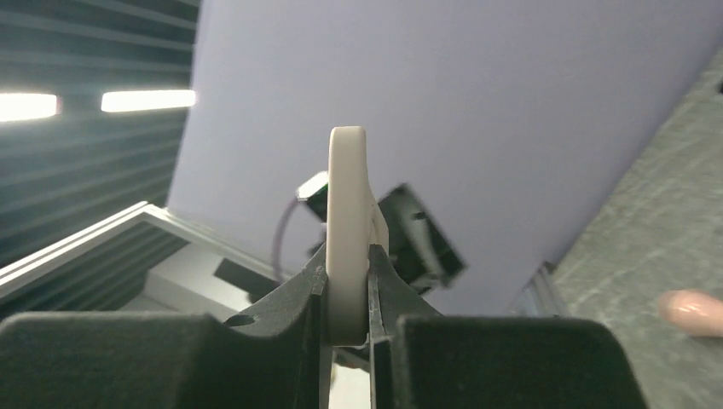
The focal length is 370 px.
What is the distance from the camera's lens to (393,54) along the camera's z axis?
2.336ft

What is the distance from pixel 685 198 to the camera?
0.52m

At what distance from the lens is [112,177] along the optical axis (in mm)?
2661

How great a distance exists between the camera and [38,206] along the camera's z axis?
221.2 centimetres

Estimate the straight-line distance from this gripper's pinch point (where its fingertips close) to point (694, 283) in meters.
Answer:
0.51

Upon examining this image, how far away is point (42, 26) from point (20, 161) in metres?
0.73

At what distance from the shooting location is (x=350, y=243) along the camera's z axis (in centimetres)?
11.0

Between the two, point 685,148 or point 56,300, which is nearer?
point 685,148

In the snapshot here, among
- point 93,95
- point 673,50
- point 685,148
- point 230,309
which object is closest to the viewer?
point 685,148

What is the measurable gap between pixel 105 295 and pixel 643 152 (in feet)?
11.79

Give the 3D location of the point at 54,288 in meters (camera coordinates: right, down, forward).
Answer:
(-2.117, 0.579, 2.472)

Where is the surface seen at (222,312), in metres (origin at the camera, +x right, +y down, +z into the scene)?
(-1.322, 0.997, 3.353)

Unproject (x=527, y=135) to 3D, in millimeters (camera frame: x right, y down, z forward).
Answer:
(310, -130, 718)

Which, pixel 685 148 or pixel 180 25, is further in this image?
pixel 180 25

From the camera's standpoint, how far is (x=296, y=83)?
2.515 ft

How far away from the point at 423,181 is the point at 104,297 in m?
3.25

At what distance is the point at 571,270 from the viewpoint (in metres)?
0.70

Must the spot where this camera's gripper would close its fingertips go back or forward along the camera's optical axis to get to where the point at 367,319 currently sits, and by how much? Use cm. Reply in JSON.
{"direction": "back", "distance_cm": 4.4}

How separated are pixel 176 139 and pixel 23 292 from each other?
1494 mm

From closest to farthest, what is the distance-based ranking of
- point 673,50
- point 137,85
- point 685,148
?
point 685,148 < point 673,50 < point 137,85

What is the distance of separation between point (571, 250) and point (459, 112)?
1.154ft

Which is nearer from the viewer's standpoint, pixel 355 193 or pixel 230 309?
pixel 355 193

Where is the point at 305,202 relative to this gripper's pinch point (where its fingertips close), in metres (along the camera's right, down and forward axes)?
(-0.057, -0.019, 0.221)

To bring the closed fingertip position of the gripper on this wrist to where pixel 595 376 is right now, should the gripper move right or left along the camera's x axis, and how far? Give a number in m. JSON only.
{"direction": "right", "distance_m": 0.025}

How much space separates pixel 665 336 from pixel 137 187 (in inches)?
132.23

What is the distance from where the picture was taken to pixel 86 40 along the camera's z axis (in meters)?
2.02

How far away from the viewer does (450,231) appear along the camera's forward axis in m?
0.82
